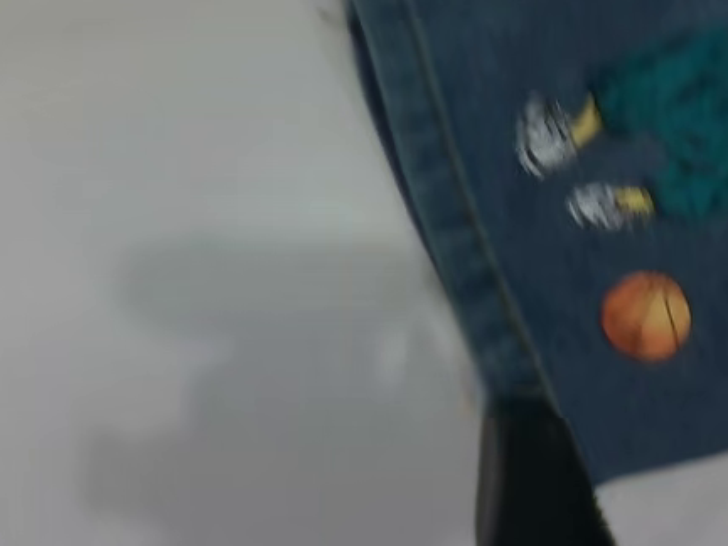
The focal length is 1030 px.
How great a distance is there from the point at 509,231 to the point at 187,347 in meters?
0.109

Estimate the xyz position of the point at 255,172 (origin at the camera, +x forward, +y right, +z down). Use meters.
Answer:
(0.329, -0.035, -0.032)

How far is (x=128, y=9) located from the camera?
0.326m

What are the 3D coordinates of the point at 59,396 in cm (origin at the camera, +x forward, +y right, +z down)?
(32.1, -9.5, 3.9)

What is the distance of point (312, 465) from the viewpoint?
32.9cm

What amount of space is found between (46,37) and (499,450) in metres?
0.257

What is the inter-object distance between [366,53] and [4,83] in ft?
0.380

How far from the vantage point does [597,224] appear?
334 millimetres

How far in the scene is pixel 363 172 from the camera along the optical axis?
0.333 meters

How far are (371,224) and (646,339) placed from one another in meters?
0.093

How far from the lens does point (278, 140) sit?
330 millimetres

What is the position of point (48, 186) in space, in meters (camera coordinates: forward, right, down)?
(0.322, -0.100, -0.027)

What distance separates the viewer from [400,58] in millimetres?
329

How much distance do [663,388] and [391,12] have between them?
146mm

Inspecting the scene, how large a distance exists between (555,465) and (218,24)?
25.2 cm

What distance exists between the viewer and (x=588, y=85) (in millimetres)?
335

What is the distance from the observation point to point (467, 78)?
33.3cm

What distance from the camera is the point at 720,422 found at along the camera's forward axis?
1.091ft
